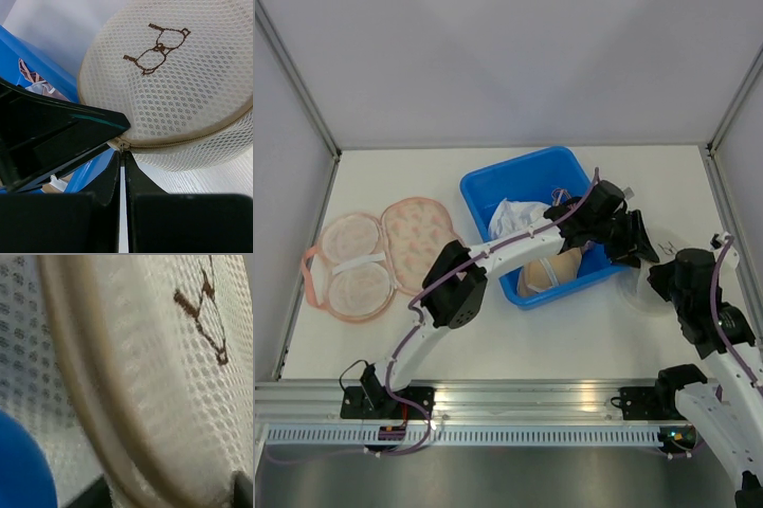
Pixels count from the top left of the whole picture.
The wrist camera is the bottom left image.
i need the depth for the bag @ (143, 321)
0.114 m.
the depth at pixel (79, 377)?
0.106 m.
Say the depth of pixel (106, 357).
0.106 m.
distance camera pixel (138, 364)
0.112 m.
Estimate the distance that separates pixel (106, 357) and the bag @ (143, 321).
0.016 m.
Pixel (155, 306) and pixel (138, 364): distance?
0.017 m.
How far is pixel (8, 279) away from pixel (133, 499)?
0.065 m.
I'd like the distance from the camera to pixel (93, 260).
0.106 m.
